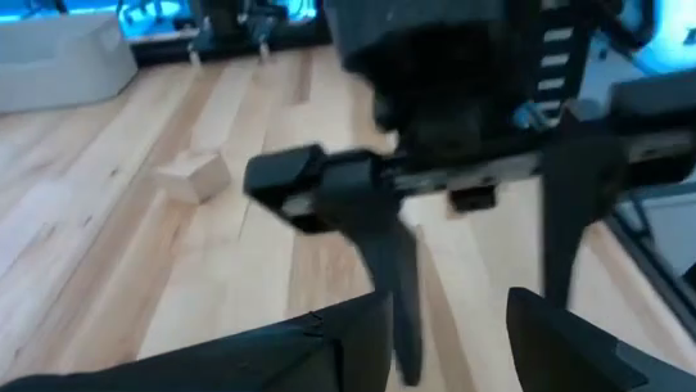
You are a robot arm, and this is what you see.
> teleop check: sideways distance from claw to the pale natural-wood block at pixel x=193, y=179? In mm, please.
Probably 195 millimeters left.
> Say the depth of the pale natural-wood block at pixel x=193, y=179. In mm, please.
352 millimeters.
